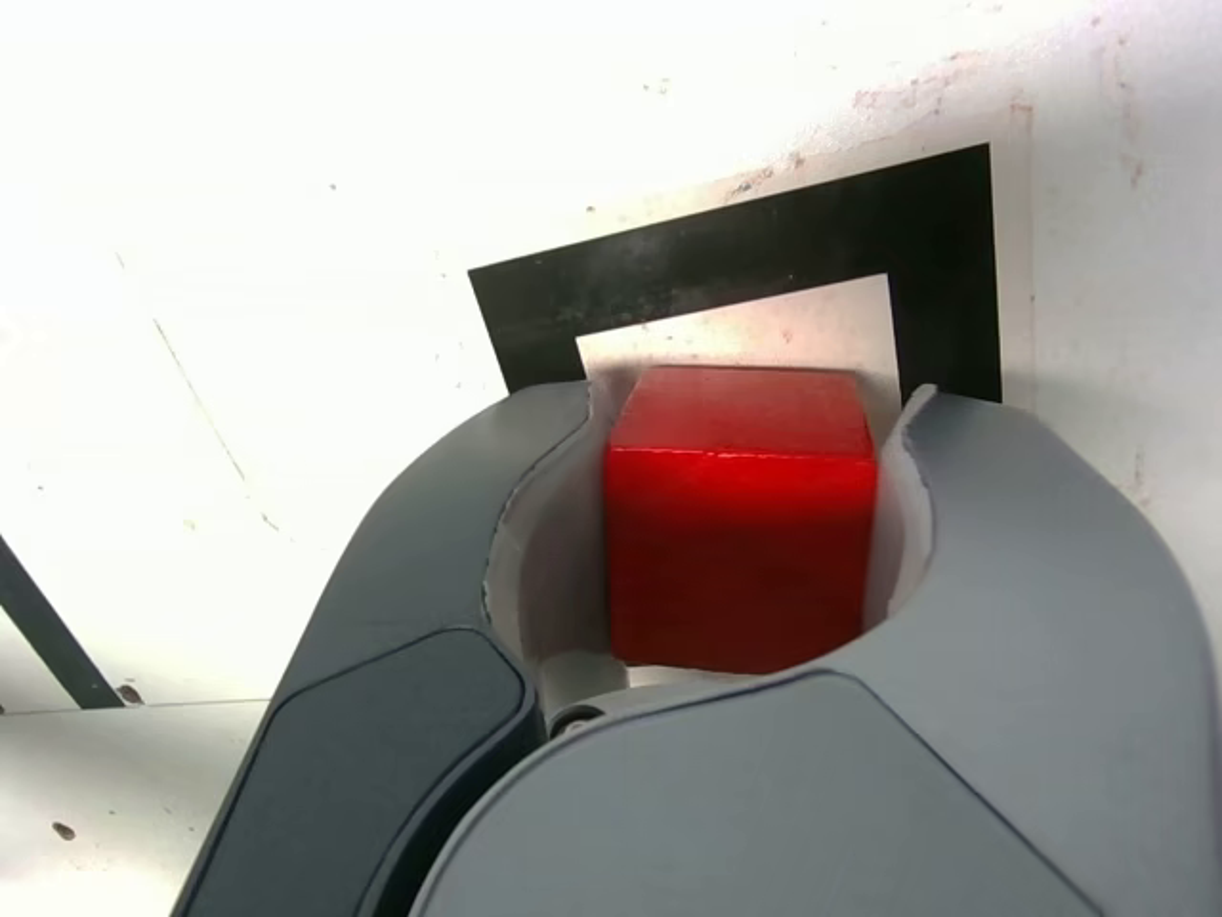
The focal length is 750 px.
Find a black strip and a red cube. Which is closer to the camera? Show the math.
Black strip: at (913, 220), depth ≈ 13.1 cm
Red cube: at (739, 472), depth ≈ 11.0 cm
Depths: 11.0 < 13.1
Answer: red cube
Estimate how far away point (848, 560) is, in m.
0.111
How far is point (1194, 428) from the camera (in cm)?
13.8
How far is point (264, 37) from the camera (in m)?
0.138
